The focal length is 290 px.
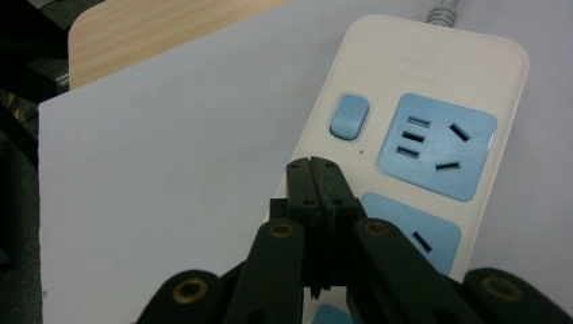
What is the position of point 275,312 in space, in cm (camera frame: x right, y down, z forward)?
(-0.2, 2.4, 4.7)

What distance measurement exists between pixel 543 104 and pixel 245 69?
0.479 feet

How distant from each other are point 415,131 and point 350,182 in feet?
0.10

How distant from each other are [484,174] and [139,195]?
16.3 cm

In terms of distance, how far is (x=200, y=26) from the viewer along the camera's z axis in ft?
0.70

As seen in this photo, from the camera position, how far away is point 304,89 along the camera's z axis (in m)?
0.16

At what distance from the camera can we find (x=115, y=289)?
0.495 ft

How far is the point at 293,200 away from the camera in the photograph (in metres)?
0.08

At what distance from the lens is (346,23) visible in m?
0.16

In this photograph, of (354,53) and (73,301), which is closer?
(354,53)

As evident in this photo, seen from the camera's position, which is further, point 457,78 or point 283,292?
point 457,78

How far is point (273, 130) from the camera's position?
155mm

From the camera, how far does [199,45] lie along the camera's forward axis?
0.18 m

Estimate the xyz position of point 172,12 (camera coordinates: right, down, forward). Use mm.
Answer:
(-88, -116, 225)

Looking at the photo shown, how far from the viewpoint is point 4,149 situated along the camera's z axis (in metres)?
1.12

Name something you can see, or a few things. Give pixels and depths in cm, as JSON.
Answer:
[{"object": "strip", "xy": [433, 100], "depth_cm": 11.0}, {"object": "blue switch button", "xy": [349, 116], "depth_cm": 11.5}]

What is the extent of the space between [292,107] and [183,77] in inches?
2.87

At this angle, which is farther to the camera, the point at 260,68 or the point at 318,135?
the point at 260,68
